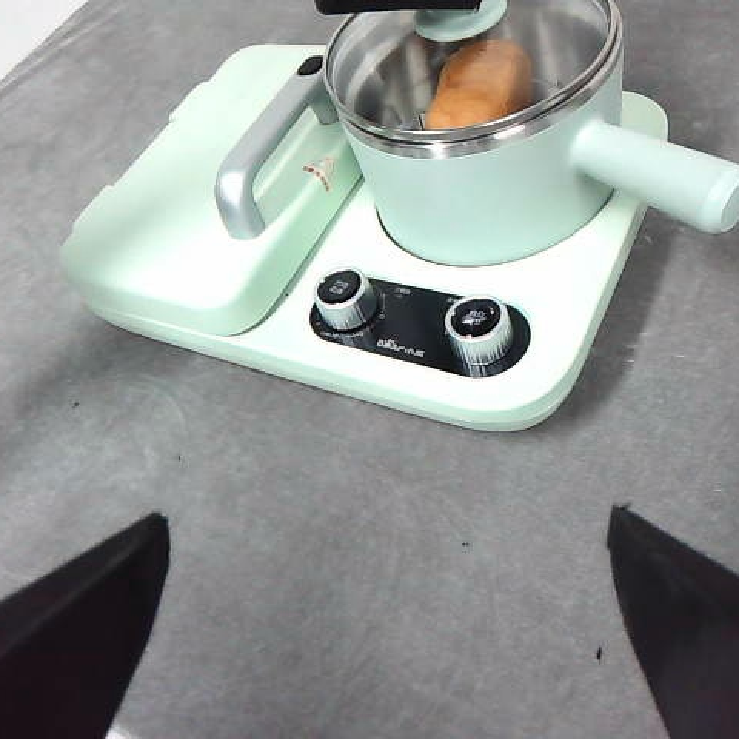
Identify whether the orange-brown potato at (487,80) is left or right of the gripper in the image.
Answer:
right
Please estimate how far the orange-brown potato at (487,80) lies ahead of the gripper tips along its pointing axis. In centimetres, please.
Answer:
29.8 cm
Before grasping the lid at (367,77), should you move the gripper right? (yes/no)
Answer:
no
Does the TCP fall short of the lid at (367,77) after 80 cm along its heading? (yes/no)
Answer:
no
